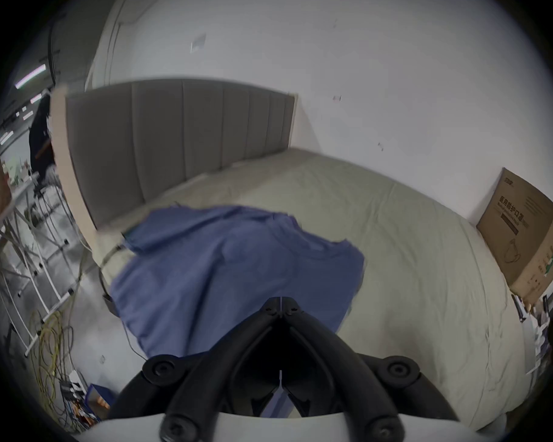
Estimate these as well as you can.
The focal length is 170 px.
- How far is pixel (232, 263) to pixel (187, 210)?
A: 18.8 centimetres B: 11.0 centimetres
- A: 18.8 centimetres
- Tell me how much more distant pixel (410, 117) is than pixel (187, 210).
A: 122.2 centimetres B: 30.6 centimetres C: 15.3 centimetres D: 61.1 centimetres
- B: 30.6 centimetres
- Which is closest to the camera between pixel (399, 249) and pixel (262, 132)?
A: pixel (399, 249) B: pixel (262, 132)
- A: pixel (399, 249)
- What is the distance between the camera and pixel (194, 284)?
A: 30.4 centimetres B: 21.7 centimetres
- B: 21.7 centimetres
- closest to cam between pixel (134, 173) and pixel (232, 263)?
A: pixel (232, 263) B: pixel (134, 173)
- A: pixel (232, 263)
